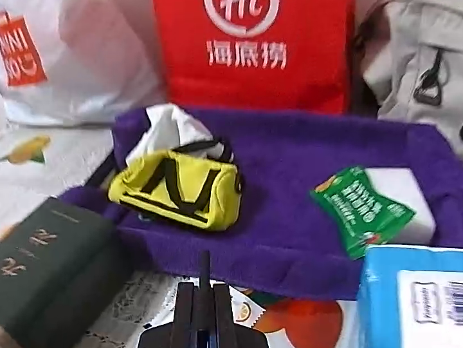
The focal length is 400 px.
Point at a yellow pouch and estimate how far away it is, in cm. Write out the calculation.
Position in the image: (175, 193)
Opposite edges: (117, 172), (241, 190)
Span in pixels = sqrt((241 - 117)^2 + (190 - 172)^2) = 125 px
True span ≈ 11.0 cm
Distance from the camera = focal length * true span / span in pixels = 400 * 11.0 / 125 = 35.2 cm
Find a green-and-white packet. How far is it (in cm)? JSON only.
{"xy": [368, 206], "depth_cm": 29.4}
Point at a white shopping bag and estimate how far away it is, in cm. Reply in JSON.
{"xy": [40, 26], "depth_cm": 40.6}
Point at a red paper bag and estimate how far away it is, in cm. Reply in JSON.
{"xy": [246, 6], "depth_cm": 39.9}
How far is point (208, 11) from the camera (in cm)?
42.0
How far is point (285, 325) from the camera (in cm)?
26.3
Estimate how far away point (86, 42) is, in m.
0.435
